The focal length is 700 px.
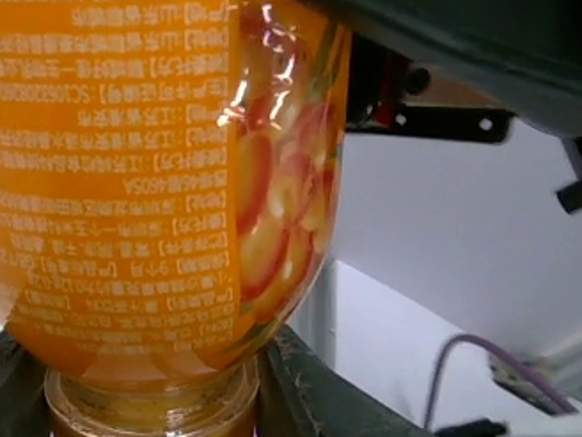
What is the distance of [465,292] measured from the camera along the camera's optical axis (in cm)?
78.2

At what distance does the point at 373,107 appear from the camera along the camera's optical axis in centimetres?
16.6

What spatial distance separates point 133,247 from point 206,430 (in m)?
0.044

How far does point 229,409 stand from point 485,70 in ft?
0.221

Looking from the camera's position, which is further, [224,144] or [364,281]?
[364,281]

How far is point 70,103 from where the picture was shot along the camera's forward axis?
7.7 cm

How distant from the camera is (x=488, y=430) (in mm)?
485

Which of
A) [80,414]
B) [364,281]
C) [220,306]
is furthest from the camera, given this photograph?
[364,281]

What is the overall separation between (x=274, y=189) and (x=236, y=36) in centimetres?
2.1

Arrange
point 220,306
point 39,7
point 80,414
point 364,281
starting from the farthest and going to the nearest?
point 364,281 > point 80,414 > point 220,306 > point 39,7

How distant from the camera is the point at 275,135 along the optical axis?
0.290 feet

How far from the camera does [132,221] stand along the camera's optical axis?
3.31 inches

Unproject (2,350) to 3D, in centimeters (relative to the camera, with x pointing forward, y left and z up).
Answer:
(11.1, 4.8, -2.2)

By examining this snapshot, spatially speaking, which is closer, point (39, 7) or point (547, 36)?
point (39, 7)

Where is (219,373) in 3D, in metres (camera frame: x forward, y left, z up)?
(0.106, 0.011, -0.024)

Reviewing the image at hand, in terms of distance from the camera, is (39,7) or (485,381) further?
(485,381)

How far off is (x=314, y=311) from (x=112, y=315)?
2.015ft

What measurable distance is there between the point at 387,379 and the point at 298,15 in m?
0.641

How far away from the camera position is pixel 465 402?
0.752 meters

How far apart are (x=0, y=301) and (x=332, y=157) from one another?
5.2 centimetres

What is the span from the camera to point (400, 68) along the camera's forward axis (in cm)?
16.2

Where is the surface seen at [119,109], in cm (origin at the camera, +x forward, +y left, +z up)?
(7.8, 1.9, 1.2)

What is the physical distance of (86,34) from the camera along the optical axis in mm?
74
